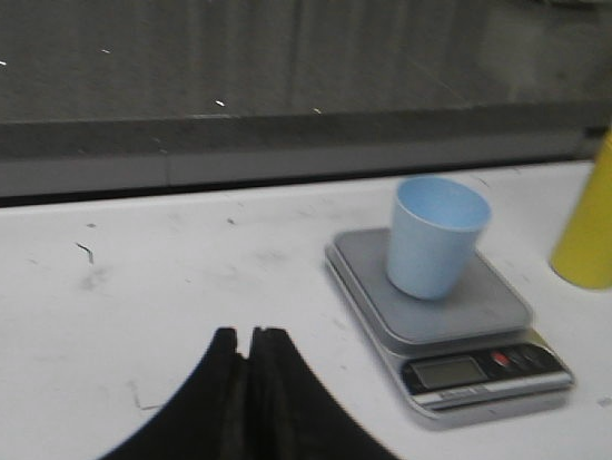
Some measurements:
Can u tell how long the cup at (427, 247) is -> About 10.2 cm.
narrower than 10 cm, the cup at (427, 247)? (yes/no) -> yes
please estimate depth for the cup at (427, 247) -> That's 42.8 cm.
